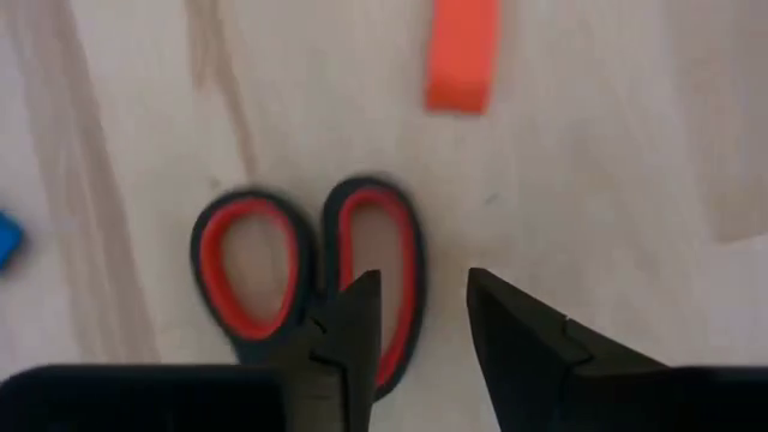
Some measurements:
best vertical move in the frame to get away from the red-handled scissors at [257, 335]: up
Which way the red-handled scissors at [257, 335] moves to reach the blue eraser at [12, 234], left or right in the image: left.
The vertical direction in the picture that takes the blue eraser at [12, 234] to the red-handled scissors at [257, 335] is down.
